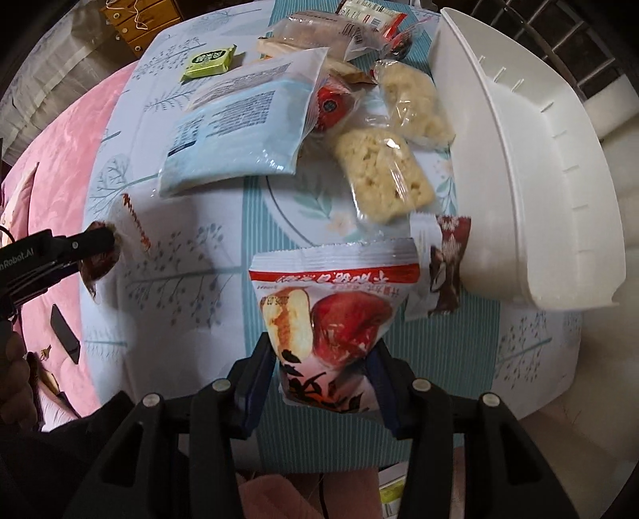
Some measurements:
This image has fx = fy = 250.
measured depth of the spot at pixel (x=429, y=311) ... 18 centimeters
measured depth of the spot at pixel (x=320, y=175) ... 19 centimeters
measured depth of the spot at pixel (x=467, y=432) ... 6 centimeters
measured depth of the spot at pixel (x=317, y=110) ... 14 centimeters
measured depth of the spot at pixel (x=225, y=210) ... 19 centimeters
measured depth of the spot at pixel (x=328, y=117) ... 15 centimeters
